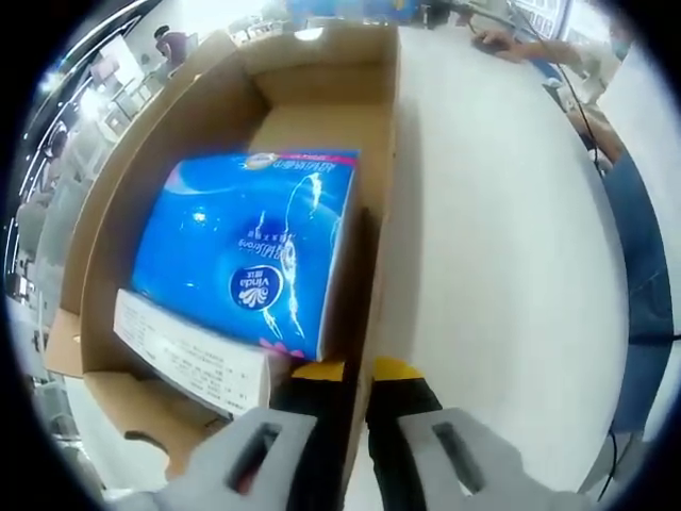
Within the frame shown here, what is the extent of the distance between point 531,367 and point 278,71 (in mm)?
334

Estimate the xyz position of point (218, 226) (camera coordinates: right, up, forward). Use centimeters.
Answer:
(-5.9, 1.4, 8.7)

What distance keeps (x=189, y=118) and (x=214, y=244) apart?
0.125 metres

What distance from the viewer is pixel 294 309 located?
0.077 m

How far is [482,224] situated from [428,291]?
0.224ft

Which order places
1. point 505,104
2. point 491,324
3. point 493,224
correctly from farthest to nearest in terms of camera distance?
1. point 505,104
2. point 493,224
3. point 491,324

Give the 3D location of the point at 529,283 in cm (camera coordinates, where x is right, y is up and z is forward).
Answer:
(13.2, -1.9, 12.9)

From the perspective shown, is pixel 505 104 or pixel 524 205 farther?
pixel 505 104

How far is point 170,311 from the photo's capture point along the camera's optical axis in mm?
82

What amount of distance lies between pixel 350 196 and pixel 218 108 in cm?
16.4

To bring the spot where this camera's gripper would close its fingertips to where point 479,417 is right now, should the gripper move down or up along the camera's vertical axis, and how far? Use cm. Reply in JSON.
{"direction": "down", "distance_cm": 5.7}

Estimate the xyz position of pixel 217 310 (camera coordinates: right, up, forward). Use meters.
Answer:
(-0.055, -0.021, 0.079)

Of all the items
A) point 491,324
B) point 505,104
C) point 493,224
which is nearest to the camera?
point 491,324

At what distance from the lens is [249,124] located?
182 millimetres

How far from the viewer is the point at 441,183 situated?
161mm

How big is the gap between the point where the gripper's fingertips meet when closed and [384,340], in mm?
24

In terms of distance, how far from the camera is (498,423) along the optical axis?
0.331ft

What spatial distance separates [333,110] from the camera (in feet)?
0.625

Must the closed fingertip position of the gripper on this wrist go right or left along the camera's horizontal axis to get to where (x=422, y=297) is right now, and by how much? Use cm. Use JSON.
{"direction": "right", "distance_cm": 4.7}

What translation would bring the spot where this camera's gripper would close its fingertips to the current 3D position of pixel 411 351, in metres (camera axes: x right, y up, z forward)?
(0.039, -0.007, 0.003)

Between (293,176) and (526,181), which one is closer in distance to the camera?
(293,176)

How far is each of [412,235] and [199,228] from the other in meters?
0.129

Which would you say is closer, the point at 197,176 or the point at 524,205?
the point at 197,176

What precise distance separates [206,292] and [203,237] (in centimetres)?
2.5

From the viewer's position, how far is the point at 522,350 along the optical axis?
0.115 metres

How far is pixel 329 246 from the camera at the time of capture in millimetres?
83

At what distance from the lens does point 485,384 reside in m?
0.113
